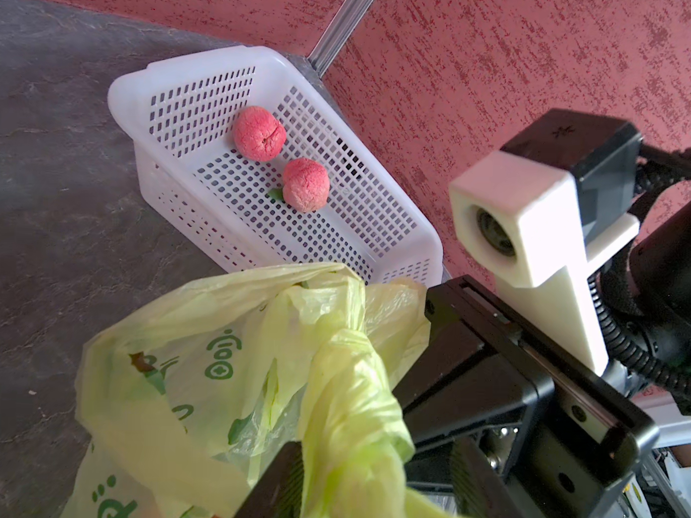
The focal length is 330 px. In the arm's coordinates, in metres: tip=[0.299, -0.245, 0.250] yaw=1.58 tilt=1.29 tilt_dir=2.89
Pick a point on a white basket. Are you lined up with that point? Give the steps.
White basket: at (175, 103)
Where the gripper would land, going straight down: (378, 453)
Gap right in the picture ≈ -0.116 m
Gap up in the picture ≈ 0.288 m
Picture right, in the arm's axes = (cos(yaw), sin(yaw)) = (cos(1.58), sin(1.58)) = (-0.009, 1.000)
Picture up, in the arm's axes = (-sin(yaw), cos(yaw)) = (-1.000, -0.009)
Move = gap right * picture right + gap up * picture up = -0.116 * (-0.009, 1.000) + 0.288 * (-1.000, -0.009) = (-0.287, -0.119) m
Target = tip + move = (0.299, -0.245) + (-0.287, -0.119) = (0.012, -0.364) m
Length of the move = sqrt((-0.287)^2 + (-0.119)^2) = 0.311 m
Lined up (within 0.02 m)? 0.311 >= 0.02, so no
